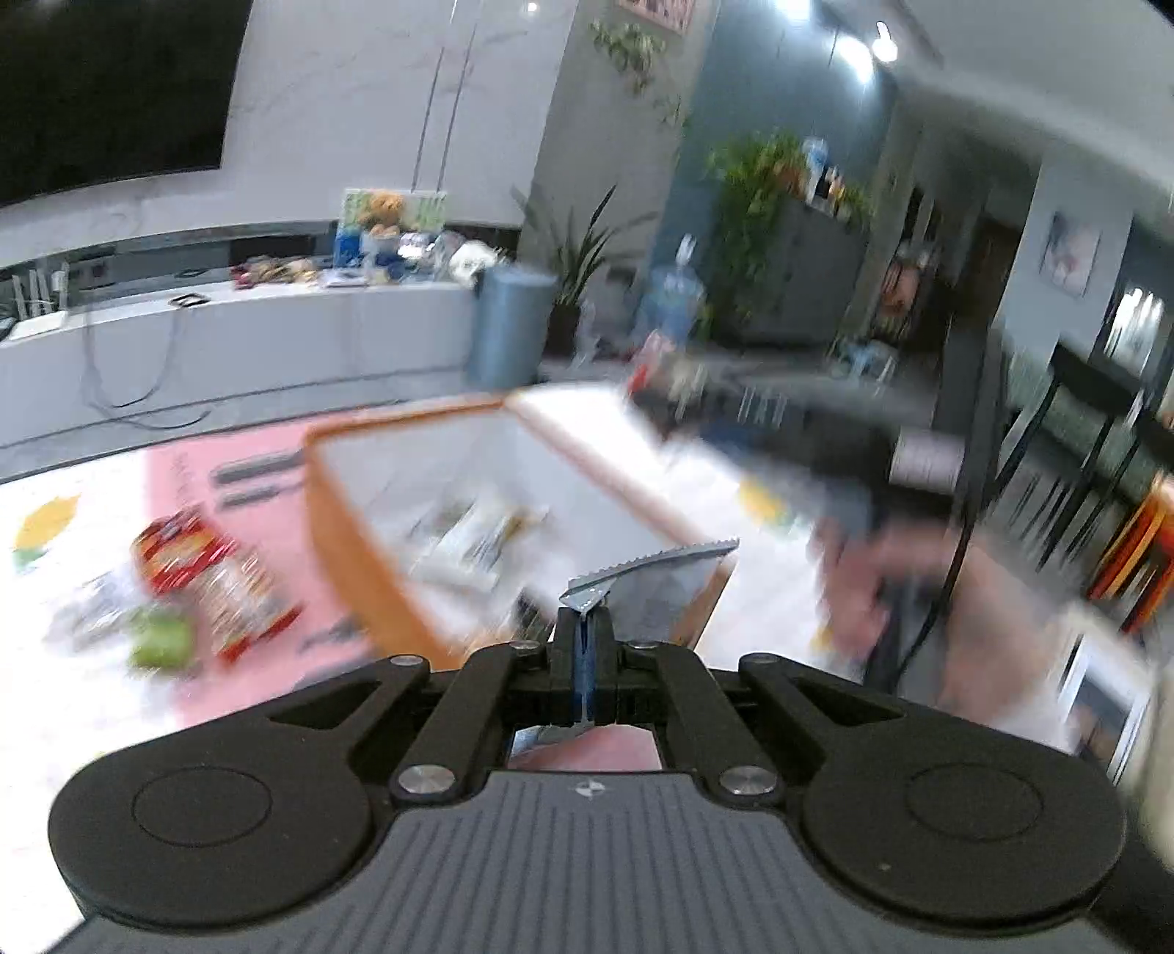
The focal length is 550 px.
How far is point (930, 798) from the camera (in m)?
0.05
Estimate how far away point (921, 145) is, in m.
3.39
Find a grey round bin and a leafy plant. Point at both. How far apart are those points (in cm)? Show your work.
Grey round bin: pixel (515, 296), depth: about 163.1 cm
Leafy plant: pixel (577, 260), depth: about 200.1 cm
Difference in the image plane: about 34.0 cm
Depth difference = 200.1 - 163.1 = 37.0 cm
Straight-line distance = sqrt(difference in the image plane^2 + depth difference^2) = sqrt(34.0^2 + 37.0^2) = 50.2 cm
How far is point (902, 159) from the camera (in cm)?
334.1
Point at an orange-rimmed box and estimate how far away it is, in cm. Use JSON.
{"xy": [605, 531], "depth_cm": 46.6}
